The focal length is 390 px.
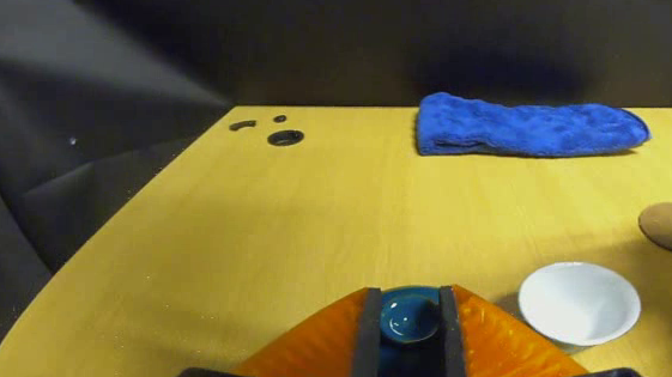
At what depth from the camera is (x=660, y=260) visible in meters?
0.247

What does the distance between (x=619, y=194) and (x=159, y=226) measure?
49.7 cm

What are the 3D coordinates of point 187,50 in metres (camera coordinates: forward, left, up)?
(0.568, 0.257, 0.244)

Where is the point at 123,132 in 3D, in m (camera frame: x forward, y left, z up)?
(0.615, 0.388, 0.095)

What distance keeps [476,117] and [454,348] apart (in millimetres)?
485

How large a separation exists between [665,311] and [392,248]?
24.2 cm

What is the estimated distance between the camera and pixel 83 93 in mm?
542

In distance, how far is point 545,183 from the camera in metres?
0.391

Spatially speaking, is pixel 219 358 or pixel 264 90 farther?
pixel 264 90

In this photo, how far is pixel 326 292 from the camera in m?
0.290

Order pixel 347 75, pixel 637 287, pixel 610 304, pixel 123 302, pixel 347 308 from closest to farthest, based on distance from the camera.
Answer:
pixel 347 308 → pixel 610 304 → pixel 637 287 → pixel 123 302 → pixel 347 75

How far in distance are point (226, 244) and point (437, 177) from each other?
246 millimetres

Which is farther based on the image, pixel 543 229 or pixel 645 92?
pixel 645 92

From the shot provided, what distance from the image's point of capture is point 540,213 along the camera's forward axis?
34.5cm

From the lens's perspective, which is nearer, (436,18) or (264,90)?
(436,18)

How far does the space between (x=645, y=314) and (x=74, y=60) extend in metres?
0.814

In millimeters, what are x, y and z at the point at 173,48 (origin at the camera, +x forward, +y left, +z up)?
(564, 283, 249)

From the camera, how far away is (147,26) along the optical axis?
53.0 centimetres

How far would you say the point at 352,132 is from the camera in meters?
0.560

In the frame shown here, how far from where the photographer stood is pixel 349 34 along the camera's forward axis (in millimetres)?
519

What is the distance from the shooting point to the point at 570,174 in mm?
398

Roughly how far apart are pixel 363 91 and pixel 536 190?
0.337 meters

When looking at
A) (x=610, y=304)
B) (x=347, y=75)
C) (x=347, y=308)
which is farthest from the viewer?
(x=347, y=75)
